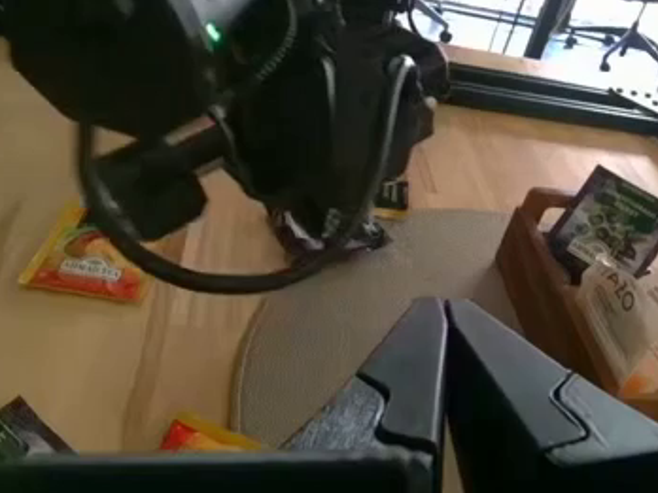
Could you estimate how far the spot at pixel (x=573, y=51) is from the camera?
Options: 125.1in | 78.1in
125.1in

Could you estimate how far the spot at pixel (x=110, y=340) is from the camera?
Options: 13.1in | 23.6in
13.1in

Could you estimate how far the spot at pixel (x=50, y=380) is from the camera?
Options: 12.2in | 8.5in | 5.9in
12.2in

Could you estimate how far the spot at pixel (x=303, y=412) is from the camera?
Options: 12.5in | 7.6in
12.5in

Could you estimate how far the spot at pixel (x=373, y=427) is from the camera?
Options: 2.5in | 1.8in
2.5in

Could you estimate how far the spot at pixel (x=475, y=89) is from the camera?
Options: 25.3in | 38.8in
25.3in

